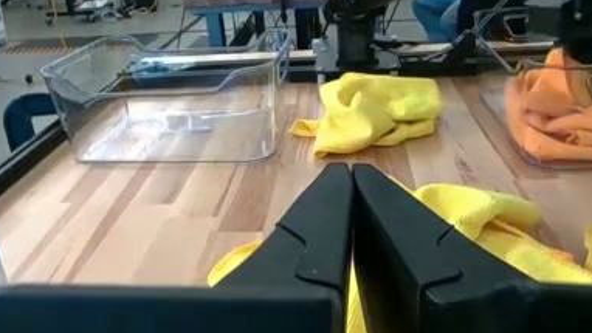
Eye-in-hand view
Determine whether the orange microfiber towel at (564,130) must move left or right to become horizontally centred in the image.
left

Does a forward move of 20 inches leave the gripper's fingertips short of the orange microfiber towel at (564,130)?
no

